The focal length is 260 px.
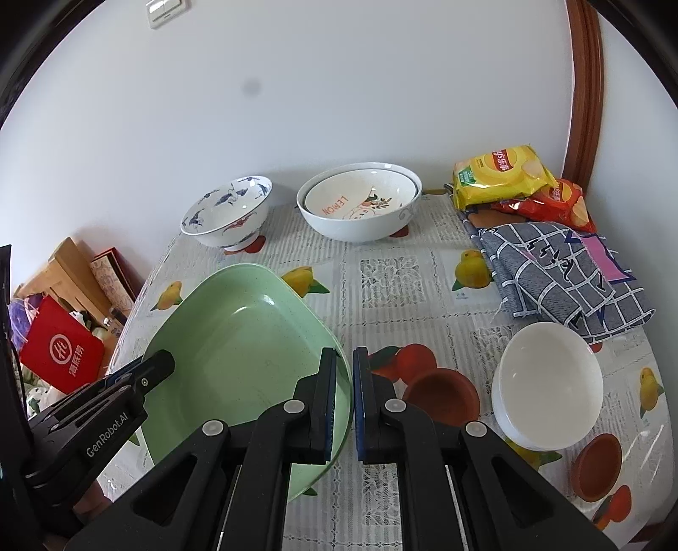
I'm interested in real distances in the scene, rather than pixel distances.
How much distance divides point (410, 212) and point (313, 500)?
1.175 ft

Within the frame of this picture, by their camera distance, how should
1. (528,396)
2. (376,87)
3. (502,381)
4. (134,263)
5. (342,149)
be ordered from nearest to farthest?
(502,381), (528,396), (376,87), (342,149), (134,263)

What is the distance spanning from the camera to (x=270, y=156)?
0.451m

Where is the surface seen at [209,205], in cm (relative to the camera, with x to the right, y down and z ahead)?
(-26.9, -16.6, 45.3)

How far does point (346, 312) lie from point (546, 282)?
0.773 ft

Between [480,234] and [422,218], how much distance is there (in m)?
0.122

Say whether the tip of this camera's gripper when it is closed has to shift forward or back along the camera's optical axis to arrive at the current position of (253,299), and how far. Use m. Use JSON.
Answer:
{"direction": "forward", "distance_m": 0.039}

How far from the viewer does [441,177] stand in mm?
479

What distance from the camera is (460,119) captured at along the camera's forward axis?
1.269 ft

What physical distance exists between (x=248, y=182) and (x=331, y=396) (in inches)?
19.11

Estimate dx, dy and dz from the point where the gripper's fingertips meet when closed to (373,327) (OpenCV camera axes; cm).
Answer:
(3.2, 0.8, 16.6)

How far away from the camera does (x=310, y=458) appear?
0.205 ft

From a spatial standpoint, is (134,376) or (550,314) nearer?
(134,376)

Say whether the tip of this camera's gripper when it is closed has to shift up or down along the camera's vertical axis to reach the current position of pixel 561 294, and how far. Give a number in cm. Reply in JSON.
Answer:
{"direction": "up", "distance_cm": 3.1}

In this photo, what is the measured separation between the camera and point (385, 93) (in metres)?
0.364

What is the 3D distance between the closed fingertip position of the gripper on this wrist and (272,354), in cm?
5.0

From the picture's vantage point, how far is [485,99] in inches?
13.65

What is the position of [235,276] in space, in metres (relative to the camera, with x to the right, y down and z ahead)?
(-0.071, -0.008, 0.161)

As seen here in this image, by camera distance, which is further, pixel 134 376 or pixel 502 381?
pixel 502 381

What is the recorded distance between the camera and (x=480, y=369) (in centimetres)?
23.8

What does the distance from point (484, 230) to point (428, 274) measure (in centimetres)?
10.4

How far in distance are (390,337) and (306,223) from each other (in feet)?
0.895

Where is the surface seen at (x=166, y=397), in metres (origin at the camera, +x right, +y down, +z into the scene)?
(-0.126, 0.077, 0.141)

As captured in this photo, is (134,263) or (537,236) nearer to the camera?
(537,236)

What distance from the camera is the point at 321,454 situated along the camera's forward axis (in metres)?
0.062

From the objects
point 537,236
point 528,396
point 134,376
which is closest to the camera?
point 134,376

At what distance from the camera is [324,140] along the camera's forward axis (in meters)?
0.433
